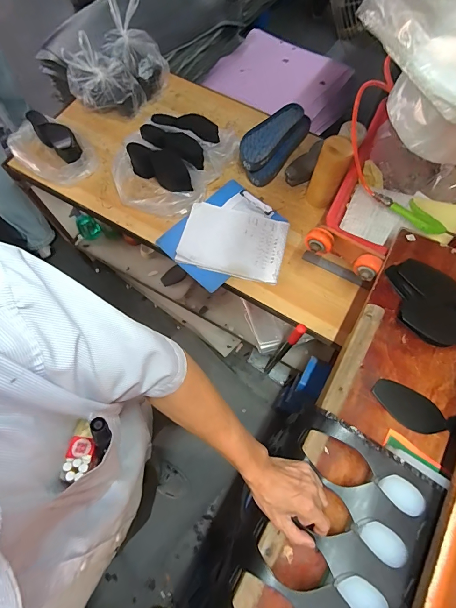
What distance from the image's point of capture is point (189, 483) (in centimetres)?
132.6

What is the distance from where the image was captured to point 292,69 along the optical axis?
1.722 m

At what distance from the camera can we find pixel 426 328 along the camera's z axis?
2.064 feet

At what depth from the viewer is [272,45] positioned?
1.772m

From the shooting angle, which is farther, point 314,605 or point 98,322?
point 314,605

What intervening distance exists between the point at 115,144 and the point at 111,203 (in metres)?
0.236

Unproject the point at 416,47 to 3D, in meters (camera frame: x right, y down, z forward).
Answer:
(0.233, -0.316, 0.408)

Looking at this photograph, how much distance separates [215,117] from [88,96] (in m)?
0.410

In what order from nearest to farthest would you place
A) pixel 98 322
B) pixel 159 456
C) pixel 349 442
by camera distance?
pixel 98 322
pixel 349 442
pixel 159 456

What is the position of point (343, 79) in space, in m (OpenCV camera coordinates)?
(0.592, -1.151, 1.691)

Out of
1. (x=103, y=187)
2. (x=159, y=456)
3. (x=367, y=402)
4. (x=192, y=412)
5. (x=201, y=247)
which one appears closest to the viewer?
(x=192, y=412)

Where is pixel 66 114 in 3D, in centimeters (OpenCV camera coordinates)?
(-54.2, -63.7, 110.9)

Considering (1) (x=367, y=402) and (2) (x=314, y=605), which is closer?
(2) (x=314, y=605)

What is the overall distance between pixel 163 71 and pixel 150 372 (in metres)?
1.142

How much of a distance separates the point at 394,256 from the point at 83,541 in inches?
27.94

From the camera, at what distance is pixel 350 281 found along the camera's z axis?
0.910 m

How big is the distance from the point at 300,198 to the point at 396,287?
0.465 metres

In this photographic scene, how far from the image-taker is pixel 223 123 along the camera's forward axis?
111.7cm

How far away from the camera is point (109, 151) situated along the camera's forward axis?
1.063 m

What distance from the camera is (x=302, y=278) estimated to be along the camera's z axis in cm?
91.3

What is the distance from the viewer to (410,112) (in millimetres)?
507

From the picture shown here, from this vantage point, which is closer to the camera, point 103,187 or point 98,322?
point 98,322

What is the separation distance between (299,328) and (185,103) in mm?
884
